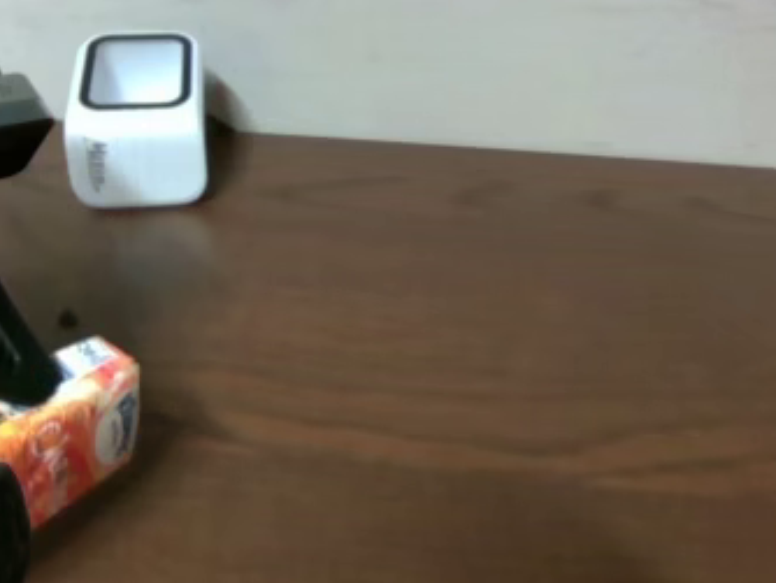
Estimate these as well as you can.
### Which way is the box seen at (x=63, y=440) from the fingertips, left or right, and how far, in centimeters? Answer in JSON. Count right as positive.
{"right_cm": -11.1}

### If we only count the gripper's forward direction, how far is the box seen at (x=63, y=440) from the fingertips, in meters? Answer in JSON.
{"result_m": 0.129}

